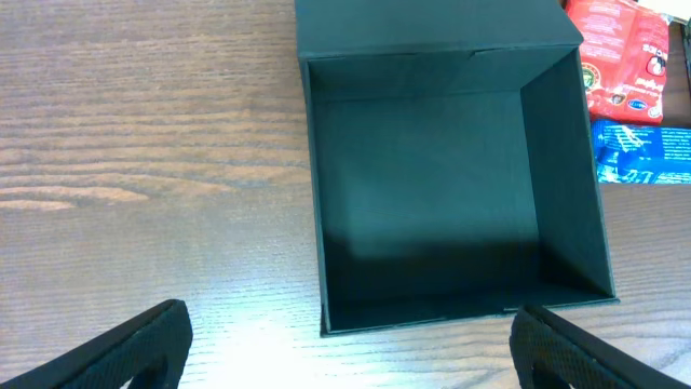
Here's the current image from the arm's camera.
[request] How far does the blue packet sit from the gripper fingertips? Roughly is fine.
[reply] I estimate 32 cm.
